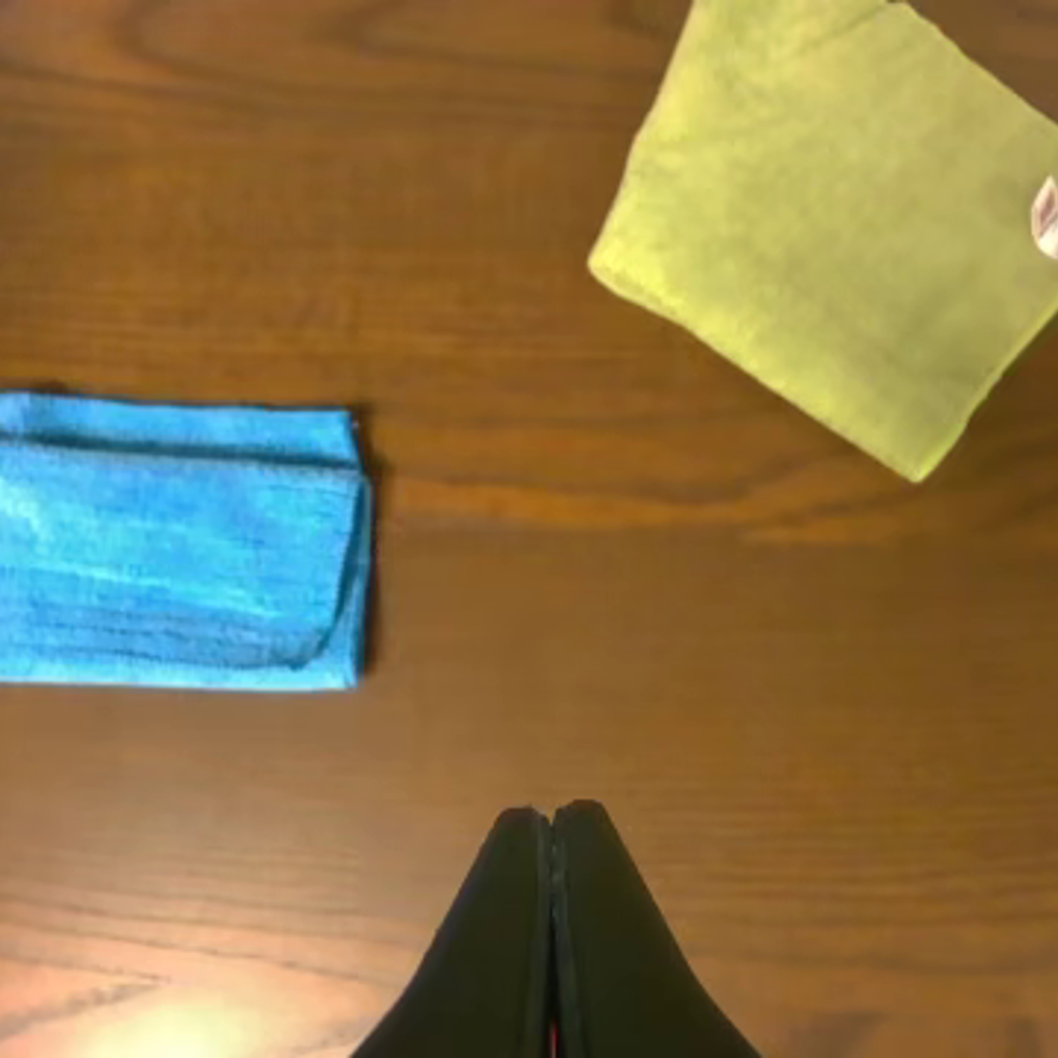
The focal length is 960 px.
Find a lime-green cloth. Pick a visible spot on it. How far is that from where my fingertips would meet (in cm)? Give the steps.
Where the fingertips would meet: at (536, 874), depth: about 9.5 cm
Lime-green cloth: at (844, 163), depth: about 41.8 cm
Ahead = object depth - fingertip depth = 41.8 - 9.5 = 32.3 cm
Right of the fingertips: about 13.5 cm
Down from the fingertips: about -19.4 cm
Straight-line distance = sqrt(ahead^2 + right^2 + down^2) = sqrt(32.3^2 + 13.5^2 + (-19.4)^2) = 40.0 cm
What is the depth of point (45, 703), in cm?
38.8
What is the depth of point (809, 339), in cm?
39.2
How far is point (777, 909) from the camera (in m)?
0.363
